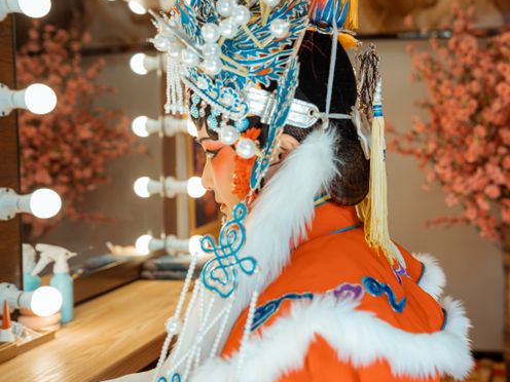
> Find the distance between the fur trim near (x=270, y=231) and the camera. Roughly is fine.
122 centimetres
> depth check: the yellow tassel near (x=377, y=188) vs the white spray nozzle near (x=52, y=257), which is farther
the white spray nozzle
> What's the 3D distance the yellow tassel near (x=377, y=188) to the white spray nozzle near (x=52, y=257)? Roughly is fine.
75 centimetres
